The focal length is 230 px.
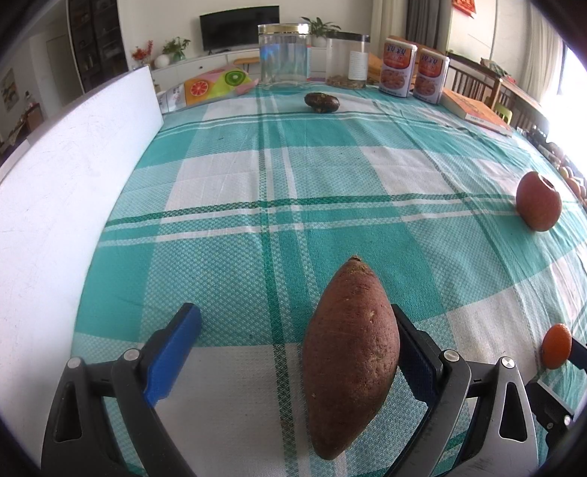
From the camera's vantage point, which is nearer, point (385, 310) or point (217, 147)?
point (385, 310)

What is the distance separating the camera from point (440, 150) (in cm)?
22.9

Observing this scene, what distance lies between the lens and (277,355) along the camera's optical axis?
0.100m

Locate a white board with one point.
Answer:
(66, 204)

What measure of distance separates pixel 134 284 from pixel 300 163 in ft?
0.527

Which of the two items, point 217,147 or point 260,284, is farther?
point 217,147

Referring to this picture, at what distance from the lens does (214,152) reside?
208 mm

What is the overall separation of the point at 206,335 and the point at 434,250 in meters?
0.150

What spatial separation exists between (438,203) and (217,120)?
26.9 cm

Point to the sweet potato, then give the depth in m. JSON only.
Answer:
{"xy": [351, 354], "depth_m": 0.069}

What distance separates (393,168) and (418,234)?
7.9cm

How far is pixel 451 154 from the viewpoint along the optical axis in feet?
0.743

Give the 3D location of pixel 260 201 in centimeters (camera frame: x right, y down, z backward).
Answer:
(-2.4, -2.7, -16.3)

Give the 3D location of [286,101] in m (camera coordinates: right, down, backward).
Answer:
(-0.009, -0.201, -0.298)

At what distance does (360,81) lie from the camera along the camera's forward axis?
350 millimetres

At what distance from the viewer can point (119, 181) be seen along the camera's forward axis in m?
0.173

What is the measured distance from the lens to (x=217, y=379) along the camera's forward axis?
0.091 metres

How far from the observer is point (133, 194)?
0.173m

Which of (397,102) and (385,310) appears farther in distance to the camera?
(397,102)
